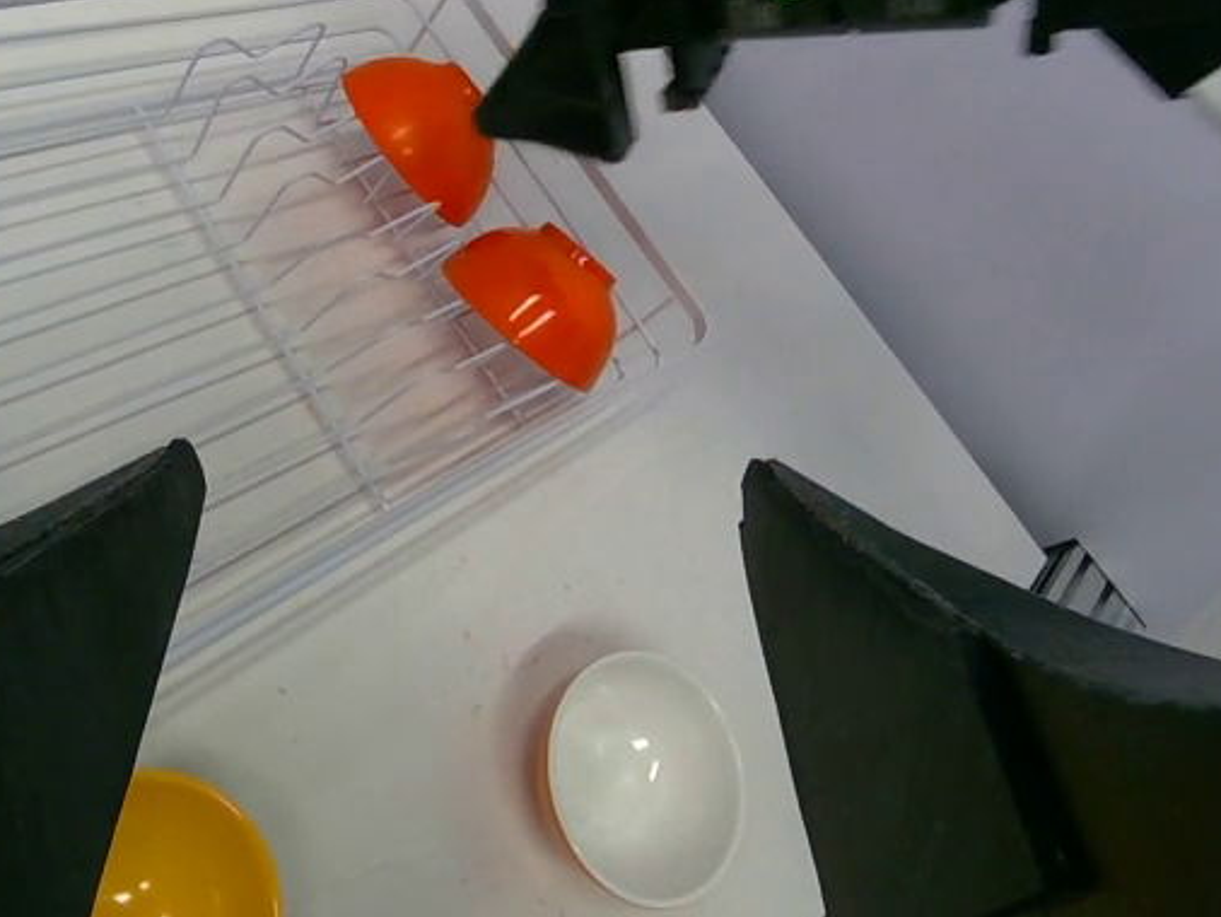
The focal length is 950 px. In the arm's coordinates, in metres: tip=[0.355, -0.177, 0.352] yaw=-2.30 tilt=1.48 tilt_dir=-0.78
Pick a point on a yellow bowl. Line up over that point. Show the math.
Yellow bowl: pixel (189, 869)
Where the gripper would land: (133, 792)
Gap right in the picture: about 0.022 m
Gap up in the picture: about -0.031 m
Picture right, in the arm's axes = (cos(yaw), sin(yaw)) = (cos(-2.30), sin(-2.30)) = (-0.666, -0.746)
Picture up, in the arm's axes = (-sin(yaw), cos(yaw)) = (0.746, -0.666)
Move = gap right * picture right + gap up * picture up = 0.022 * (-0.666, -0.746) + (-0.031) * (0.746, -0.666) = (-0.038, 0.004) m
Goal = tip + move = (0.355, -0.177) + (-0.038, 0.004) = (0.317, -0.173) m
Distance to move = sqrt((-0.038)^2 + 0.004^2) = 0.038 m
Already lined up (within 0.02 m)? 0.038 >= 0.02, so no
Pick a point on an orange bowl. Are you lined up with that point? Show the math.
Orange bowl: pixel (416, 104)
Where the gripper would land: (133, 792)
Gap right in the picture: about 0.058 m
Gap up in the picture: about 0.340 m
Picture right, in the arm's axes = (cos(yaw), sin(yaw)) = (cos(-2.30), sin(-2.30)) = (-0.666, -0.746)
Picture up, in the arm's axes = (-sin(yaw), cos(yaw)) = (0.746, -0.666)
Move = gap right * picture right + gap up * picture up = 0.058 * (-0.666, -0.746) + 0.340 * (0.746, -0.666) = (0.215, -0.270) m
Goal = tip + move = (0.355, -0.177) + (0.215, -0.270) = (0.570, -0.447) m
Distance to move = sqrt(0.215^2 + (-0.270)^2) = 0.345 m
Lined up (within 0.02 m)? 0.345 >= 0.02, so no
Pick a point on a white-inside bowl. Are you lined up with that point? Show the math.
White-inside bowl: pixel (645, 780)
Where the gripper would land: (133, 792)
Gap right in the picture: about 0.266 m
Gap up in the picture: about 0.030 m
Picture right, in the arm's axes = (cos(yaw), sin(yaw)) = (cos(-2.30), sin(-2.30)) = (-0.666, -0.746)
Picture up, in the arm's axes = (-sin(yaw), cos(yaw)) = (0.746, -0.666)
Move = gap right * picture right + gap up * picture up = 0.266 * (-0.666, -0.746) + 0.030 * (0.746, -0.666) = (-0.155, -0.218) m
Goal = tip + move = (0.355, -0.177) + (-0.155, -0.218) = (0.200, -0.395) m
Distance to move = sqrt((-0.155)^2 + (-0.218)^2) = 0.267 m
Lined up (within 0.02 m)? 0.267 >= 0.02, so no
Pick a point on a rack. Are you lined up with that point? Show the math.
Rack: pixel (56, 237)
Where the gripper would land: (133, 792)
Gap right in the picture: about -0.098 m
Gap up in the picture: about 0.261 m
Picture right, in the arm's axes = (cos(yaw), sin(yaw)) = (cos(-2.30), sin(-2.30)) = (-0.666, -0.746)
Picture up, in the arm's axes = (-sin(yaw), cos(yaw)) = (0.746, -0.666)
Move = gap right * picture right + gap up * picture up = -0.098 * (-0.666, -0.746) + 0.261 * (0.746, -0.666) = (0.260, -0.101) m
Goal = tip + move = (0.355, -0.177) + (0.260, -0.101) = (0.615, -0.278) m
Distance to move = sqrt(0.260^2 + (-0.101)^2) = 0.279 m
Lined up (within 0.02 m)? 0.279 >= 0.02, so no
